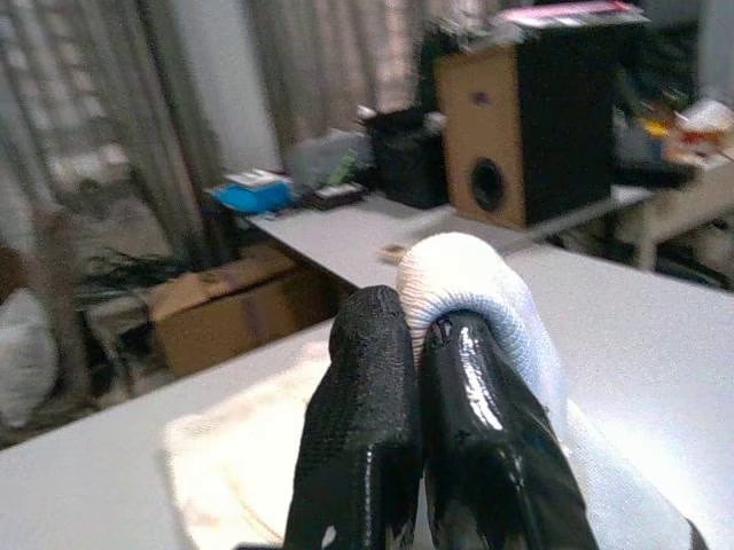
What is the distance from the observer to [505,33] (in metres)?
0.927

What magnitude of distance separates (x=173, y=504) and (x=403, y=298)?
438 millimetres

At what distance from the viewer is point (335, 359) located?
0.251 ft

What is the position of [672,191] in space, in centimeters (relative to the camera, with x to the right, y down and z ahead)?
(69.3, -19.7, 106.2)

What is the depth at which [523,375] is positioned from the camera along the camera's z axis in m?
0.084

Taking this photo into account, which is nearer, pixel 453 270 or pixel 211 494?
pixel 453 270

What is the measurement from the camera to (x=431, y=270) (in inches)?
3.64

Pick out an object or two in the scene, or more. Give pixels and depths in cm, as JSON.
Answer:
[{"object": "white cloth", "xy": [477, 293], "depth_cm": 8.3}]

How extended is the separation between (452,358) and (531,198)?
34.58 inches

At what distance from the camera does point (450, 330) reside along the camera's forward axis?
0.255 ft

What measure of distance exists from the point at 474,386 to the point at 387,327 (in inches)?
0.72

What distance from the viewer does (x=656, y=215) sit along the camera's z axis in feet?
3.474

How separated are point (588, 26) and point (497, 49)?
0.180 meters

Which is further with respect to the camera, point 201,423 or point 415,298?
point 201,423

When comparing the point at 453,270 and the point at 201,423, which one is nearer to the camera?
the point at 453,270

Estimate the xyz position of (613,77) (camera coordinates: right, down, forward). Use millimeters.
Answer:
(470, -387, 895)

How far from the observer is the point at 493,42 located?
3.128 feet

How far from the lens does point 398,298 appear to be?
8.9 cm
